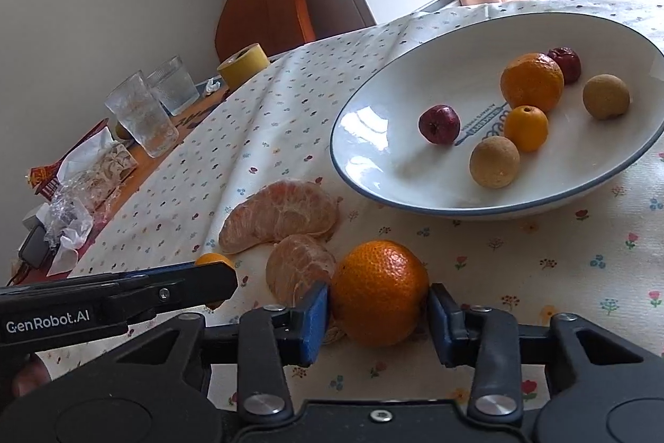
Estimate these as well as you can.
Planning a pinch grasp: is the whole orange seen at (379, 285) narrower than the 0.07 m finger gap? Yes or no?
=> yes
what is distance of the yellow tape roll seen at (250, 60) to the camera
(in m)
=> approx. 0.563 m
I need to know which is nearer the camera, the white plate seen at (379, 151) or the whole orange seen at (379, 285).
=> the whole orange
